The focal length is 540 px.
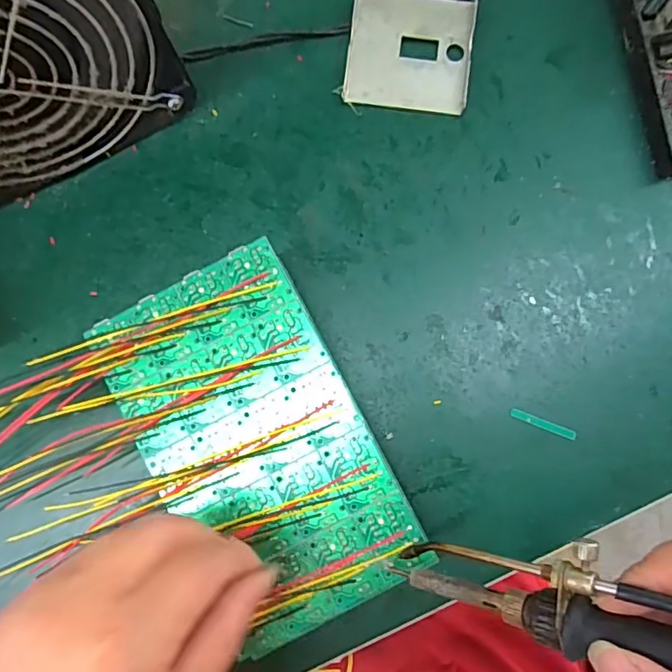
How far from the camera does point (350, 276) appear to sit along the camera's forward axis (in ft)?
0.983

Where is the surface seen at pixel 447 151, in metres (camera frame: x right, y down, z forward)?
(0.063, -0.101, 0.307)

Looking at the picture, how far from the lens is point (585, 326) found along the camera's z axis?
0.283 meters

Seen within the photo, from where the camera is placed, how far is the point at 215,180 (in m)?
0.317

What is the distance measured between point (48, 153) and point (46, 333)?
9.5 centimetres

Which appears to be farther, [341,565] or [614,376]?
[614,376]

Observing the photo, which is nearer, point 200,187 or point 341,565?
point 341,565

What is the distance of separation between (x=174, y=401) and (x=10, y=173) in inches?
5.94

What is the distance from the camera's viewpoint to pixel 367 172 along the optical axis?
12.16 inches

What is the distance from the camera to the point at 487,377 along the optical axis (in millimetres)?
283

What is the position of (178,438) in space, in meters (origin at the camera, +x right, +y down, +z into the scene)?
(-0.076, 0.051, 0.263)

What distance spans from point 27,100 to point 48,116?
0.014 meters

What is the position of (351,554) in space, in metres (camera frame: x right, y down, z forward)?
(0.008, 0.104, 0.245)

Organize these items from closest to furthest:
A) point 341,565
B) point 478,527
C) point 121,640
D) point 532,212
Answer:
point 121,640, point 341,565, point 478,527, point 532,212

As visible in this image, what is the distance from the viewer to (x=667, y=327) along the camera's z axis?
28.1 centimetres

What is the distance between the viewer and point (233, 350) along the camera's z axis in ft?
0.877

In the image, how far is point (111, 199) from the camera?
1.046ft

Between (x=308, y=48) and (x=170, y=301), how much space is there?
6.73 inches

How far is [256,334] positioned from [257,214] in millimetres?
79

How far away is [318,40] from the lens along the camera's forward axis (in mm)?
326

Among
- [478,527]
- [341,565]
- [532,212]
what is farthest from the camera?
[532,212]

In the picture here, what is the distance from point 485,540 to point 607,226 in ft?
0.601

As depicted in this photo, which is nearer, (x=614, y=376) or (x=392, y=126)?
(x=614, y=376)
